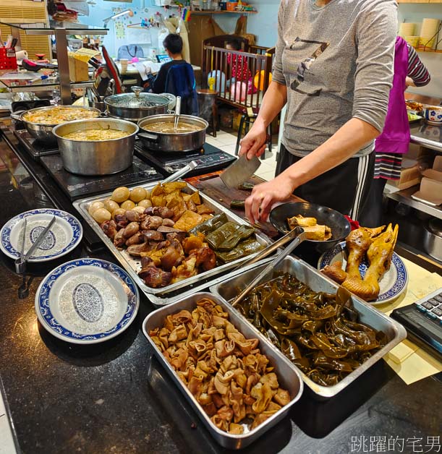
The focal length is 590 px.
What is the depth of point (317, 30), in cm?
146.5
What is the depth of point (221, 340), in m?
1.05
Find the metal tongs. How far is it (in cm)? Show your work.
Pixel: (272, 264)
Endpoints: (232, 305), (303, 229)
Apparent size = √((303 - 232)² + (305 - 229)²) = 104 px
Real size ≈ 21.4 cm
Depth = focal length · real size / apparent size = 590 · 21.4 / 104 = 121.4 cm
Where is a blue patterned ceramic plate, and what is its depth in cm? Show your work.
Pixel: (87, 301)
Endpoints: (35, 306), (138, 296)
Apparent size = √((138 - 35)² + (306 - 296)²) = 103 px
Real size ≈ 20.3 cm
Depth = focal length · real size / apparent size = 590 · 20.3 / 103 = 116.3 cm
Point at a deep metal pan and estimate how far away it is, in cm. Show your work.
Pixel: (137, 265)
Endpoints: (74, 206), (270, 243)
Apparent size = √((270 - 74)² + (243 - 206)²) = 199 px
Real size ≈ 42.3 cm
Depth = focal length · real size / apparent size = 590 · 42.3 / 199 = 125.4 cm
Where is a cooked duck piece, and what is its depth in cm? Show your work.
Pixel: (375, 265)
Endpoints: (359, 296), (396, 225)
Apparent size = √((396 - 359)² + (296 - 225)²) = 80 px
Real size ≈ 16.9 cm
Depth = focal length · real size / apparent size = 590 · 16.9 / 80 = 124.6 cm
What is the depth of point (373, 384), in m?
1.05
